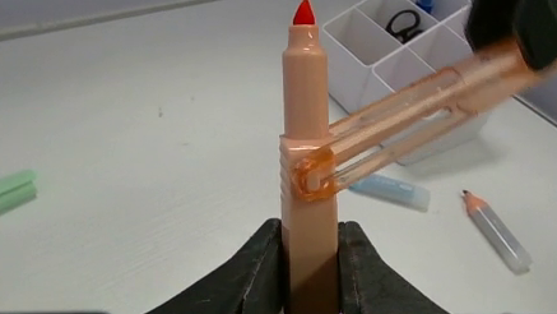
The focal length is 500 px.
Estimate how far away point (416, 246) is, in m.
0.476
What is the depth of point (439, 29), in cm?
57.3
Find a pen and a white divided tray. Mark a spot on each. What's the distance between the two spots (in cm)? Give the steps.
Pen: pixel (491, 226), depth ≈ 50.5 cm
White divided tray: pixel (372, 65), depth ≈ 54.5 cm
Gap in the image plane ≈ 20.7 cm
Depth gap = 54.5 - 50.5 = 4.0 cm
Total distance = √(gap in the image plane² + depth gap²) = √(20.7² + 4.0²) = 21.1 cm
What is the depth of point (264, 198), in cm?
47.5
